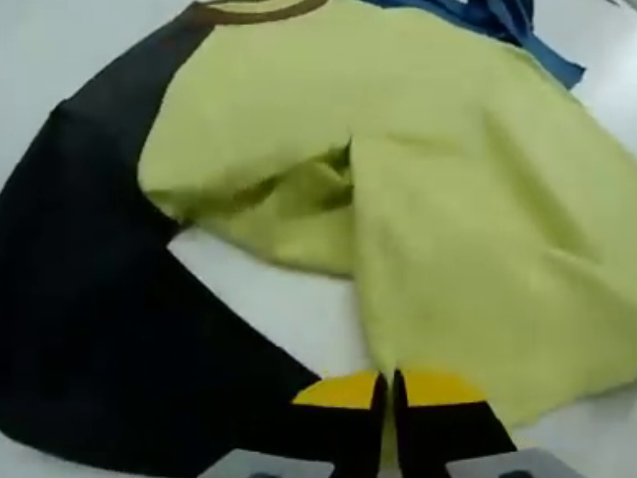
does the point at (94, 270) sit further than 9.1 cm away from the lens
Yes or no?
Yes
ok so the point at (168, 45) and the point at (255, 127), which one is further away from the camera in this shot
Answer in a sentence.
Between the point at (168, 45) and the point at (255, 127), the more distant from the lens is the point at (168, 45).
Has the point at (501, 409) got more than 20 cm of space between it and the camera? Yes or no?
No
